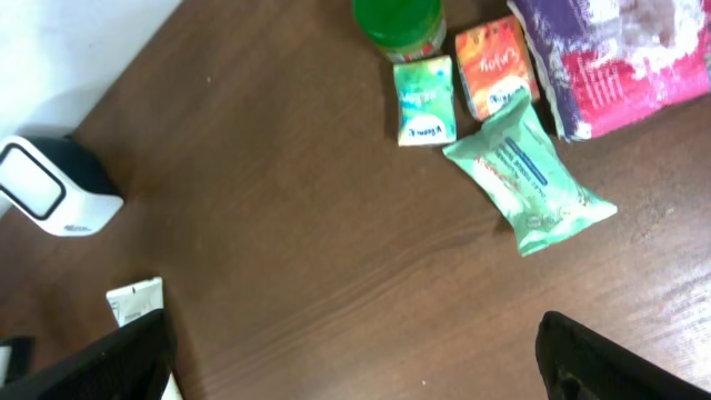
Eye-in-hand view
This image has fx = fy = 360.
Is 5 inches more than the distance from the fingertips to the green-lidded jar? (Y/N)
N

Is 16 inches more than the distance from the fingertips to the packet at [507, 157]? (Y/N)
Y

